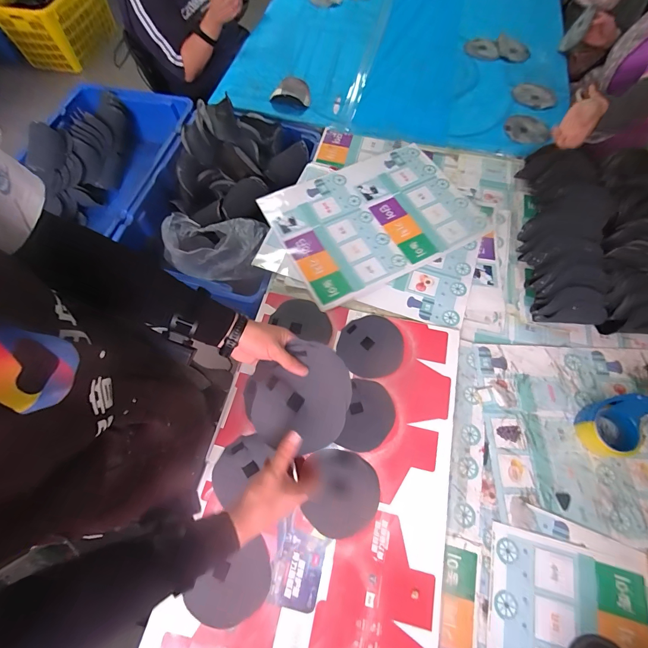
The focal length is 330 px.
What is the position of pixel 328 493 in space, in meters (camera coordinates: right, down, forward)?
(0.009, 0.326, 0.643)

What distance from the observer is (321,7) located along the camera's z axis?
150.9cm

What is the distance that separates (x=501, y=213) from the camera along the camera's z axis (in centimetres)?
96.4

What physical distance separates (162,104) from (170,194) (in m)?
0.419

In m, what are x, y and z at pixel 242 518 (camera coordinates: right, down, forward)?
(-0.104, 0.247, 0.425)

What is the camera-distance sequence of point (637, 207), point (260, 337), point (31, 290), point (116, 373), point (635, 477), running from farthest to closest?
1. point (637, 207)
2. point (635, 477)
3. point (260, 337)
4. point (116, 373)
5. point (31, 290)

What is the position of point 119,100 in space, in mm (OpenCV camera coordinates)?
(-747, -817, 1225)

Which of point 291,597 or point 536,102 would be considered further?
point 536,102

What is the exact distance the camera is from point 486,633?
56.6 cm

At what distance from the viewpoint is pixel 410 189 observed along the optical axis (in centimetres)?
98.3

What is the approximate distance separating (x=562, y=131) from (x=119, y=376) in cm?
113.3

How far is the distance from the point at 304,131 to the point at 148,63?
848 millimetres

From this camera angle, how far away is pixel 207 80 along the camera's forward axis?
1.419m

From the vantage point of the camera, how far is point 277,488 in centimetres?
45.4

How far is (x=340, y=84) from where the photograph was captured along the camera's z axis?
1.247 meters

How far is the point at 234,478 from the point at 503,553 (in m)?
0.516

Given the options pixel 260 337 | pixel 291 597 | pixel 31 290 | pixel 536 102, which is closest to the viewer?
pixel 31 290

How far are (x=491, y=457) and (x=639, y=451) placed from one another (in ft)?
1.070

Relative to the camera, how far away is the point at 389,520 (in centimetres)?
62.4

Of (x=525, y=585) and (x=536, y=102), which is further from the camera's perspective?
(x=536, y=102)

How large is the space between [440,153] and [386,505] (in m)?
1.008

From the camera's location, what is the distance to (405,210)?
3.127 feet

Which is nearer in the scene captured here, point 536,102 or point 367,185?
point 367,185
